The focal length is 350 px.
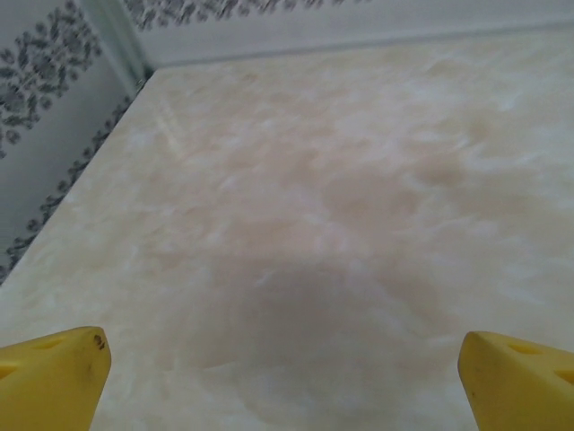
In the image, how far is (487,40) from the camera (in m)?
0.369

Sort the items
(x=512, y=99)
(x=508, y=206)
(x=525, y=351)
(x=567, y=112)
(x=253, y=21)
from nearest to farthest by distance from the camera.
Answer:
(x=525, y=351) → (x=508, y=206) → (x=567, y=112) → (x=512, y=99) → (x=253, y=21)

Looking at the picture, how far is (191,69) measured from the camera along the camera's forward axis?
468mm

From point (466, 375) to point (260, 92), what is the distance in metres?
0.365

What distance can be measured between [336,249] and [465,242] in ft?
0.280

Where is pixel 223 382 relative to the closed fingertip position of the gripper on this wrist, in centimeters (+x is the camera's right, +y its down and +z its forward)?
(-3.5, 6.3, 11.6)

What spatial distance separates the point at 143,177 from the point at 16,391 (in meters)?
0.304

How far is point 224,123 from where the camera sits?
0.375m

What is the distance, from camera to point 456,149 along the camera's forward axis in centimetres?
28.5

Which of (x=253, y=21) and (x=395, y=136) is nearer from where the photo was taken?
(x=395, y=136)

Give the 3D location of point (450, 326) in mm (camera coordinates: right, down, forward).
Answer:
(98, 62, 203)

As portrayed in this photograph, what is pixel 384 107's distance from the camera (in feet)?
1.105

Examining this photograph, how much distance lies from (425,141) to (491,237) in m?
0.104

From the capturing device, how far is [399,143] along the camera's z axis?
0.303 metres

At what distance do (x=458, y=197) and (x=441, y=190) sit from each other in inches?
0.50

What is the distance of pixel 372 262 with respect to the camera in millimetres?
239

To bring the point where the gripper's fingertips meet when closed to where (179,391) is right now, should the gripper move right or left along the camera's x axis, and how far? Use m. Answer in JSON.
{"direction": "left", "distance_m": 0.062}

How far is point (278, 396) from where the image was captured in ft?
0.652

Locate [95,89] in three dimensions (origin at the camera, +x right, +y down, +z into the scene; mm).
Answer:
(-252, -175, 475)

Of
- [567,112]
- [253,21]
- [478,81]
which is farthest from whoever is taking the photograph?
[253,21]

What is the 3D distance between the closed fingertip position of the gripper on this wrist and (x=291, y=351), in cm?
12.8

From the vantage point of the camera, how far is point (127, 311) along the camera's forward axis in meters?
0.254

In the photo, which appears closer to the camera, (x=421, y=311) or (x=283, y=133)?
(x=421, y=311)

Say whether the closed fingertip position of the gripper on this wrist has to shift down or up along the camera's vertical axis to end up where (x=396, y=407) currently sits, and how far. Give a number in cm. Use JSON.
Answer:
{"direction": "down", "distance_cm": 6.5}

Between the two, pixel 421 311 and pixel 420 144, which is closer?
pixel 421 311

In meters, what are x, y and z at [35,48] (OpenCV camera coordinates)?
(-0.277, -0.191, 0.393)

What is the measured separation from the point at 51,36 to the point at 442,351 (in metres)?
0.511
